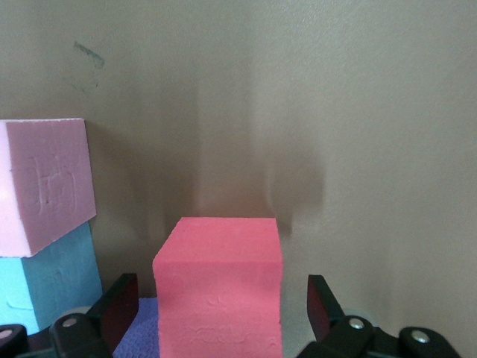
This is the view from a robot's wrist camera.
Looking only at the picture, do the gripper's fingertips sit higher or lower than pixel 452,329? In the picture, the gripper's fingertips appear higher than pixel 452,329.
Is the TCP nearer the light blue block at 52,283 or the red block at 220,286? The red block is nearest.
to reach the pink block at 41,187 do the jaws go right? No.
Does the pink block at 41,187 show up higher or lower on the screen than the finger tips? In the image, the pink block at 41,187 appears higher than the finger tips.
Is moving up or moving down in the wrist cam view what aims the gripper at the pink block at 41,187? Up, in the camera frame.
